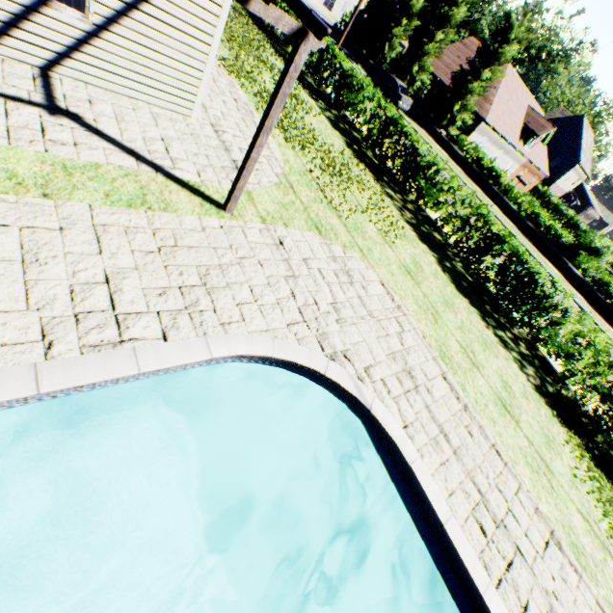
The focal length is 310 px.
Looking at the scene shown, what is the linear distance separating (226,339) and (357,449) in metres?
3.08

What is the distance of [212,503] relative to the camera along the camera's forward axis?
559 cm

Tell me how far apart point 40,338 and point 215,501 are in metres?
4.23

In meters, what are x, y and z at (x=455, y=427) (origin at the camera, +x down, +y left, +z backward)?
(2.26, -2.78, -5.76)

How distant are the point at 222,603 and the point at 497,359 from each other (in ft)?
26.8

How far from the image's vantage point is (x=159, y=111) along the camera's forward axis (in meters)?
6.70

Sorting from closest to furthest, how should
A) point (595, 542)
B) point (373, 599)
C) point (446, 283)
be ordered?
point (373, 599) → point (595, 542) → point (446, 283)

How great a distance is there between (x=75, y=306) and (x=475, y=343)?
8676 millimetres

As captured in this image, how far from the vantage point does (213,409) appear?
596 cm

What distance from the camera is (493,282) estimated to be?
34.2 ft

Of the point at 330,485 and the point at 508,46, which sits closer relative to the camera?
the point at 330,485

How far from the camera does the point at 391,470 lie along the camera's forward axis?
4941mm

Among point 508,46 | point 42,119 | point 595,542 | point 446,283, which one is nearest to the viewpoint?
point 42,119

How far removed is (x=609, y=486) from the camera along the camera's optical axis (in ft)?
24.8

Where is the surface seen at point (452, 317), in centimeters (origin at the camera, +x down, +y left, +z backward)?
(31, -402, -848)

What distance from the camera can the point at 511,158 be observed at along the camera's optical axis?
3613cm

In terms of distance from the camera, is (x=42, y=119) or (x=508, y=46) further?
(x=508, y=46)

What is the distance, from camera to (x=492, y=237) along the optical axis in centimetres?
1035

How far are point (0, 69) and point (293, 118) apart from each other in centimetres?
822

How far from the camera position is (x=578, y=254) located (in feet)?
73.4

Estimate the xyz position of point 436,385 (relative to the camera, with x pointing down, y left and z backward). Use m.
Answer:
(1.58, -2.62, -6.22)

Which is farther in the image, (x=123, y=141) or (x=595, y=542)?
(x=595, y=542)

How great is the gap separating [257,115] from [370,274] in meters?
6.34
